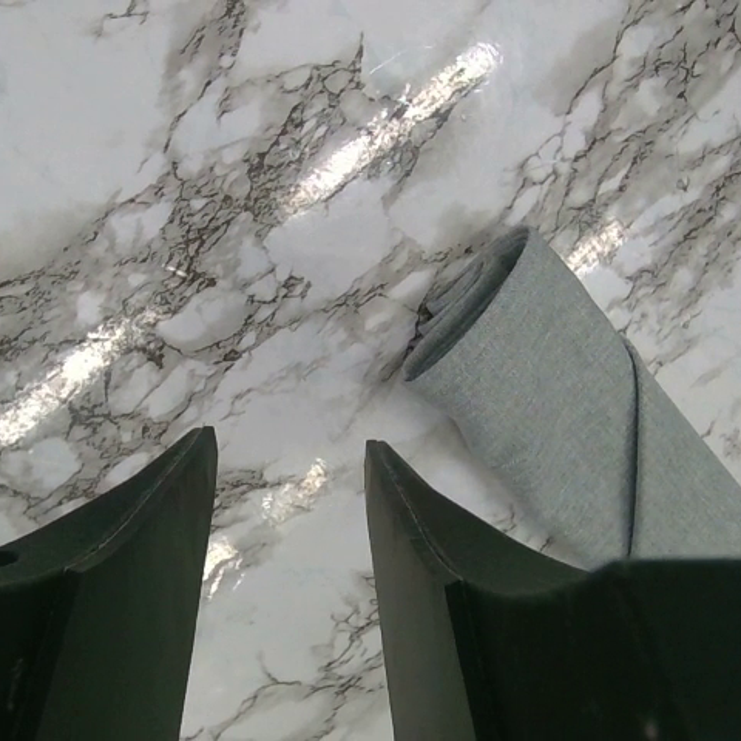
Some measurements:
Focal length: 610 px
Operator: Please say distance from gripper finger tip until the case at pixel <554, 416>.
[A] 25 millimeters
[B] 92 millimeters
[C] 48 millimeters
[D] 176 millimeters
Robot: [D] 176 millimeters
